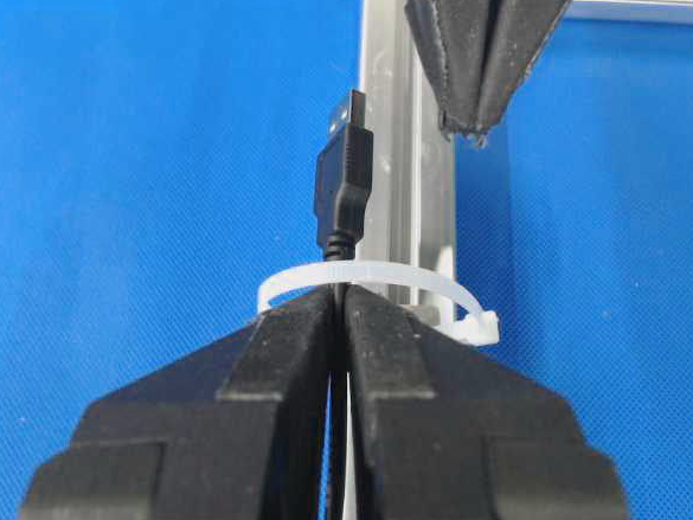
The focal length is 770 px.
What's farther from the viewpoint: point (x=186, y=438) or point (x=559, y=379)?
point (x=559, y=379)

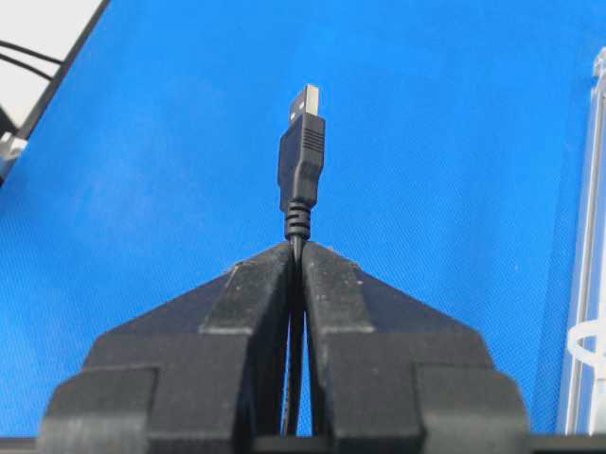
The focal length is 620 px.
What's farther from the viewpoint: point (x=326, y=222) or the USB plug at (x=303, y=152)?
point (x=326, y=222)

